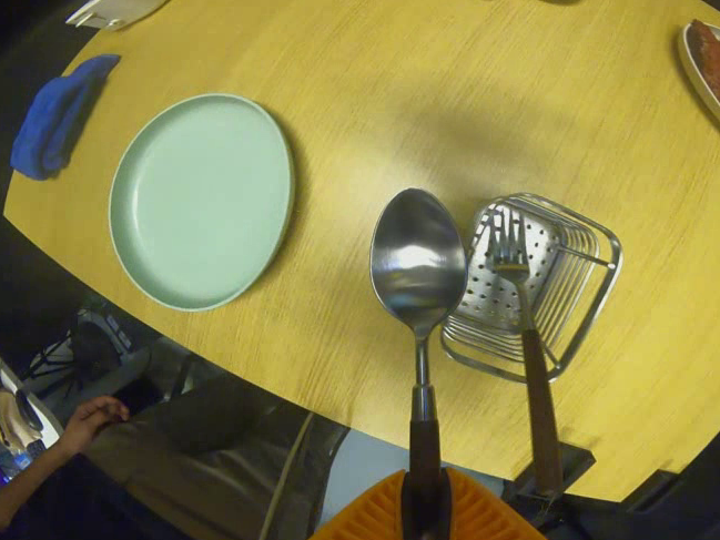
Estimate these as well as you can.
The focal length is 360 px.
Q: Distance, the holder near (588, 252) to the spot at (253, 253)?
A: about 26.6 cm
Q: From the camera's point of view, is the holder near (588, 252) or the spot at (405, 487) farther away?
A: the holder near (588, 252)
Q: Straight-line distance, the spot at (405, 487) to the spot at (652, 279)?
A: about 27.0 cm
